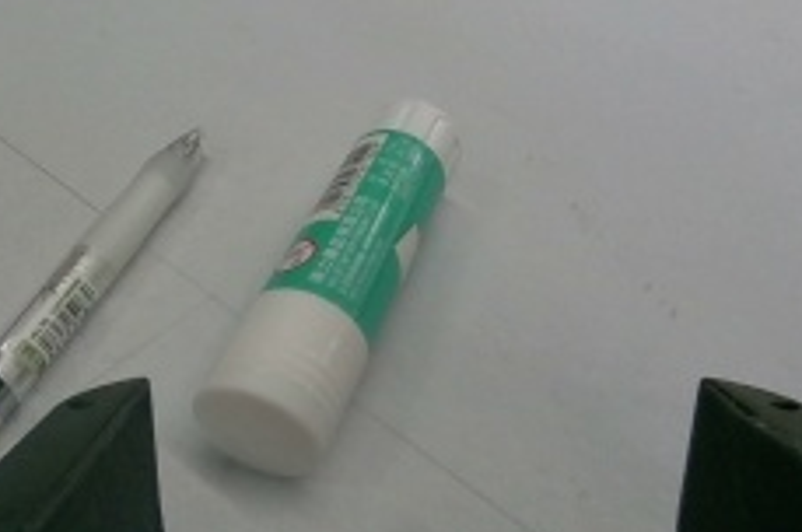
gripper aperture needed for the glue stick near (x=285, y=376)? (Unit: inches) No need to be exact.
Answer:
1
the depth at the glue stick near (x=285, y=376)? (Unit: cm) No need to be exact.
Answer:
13
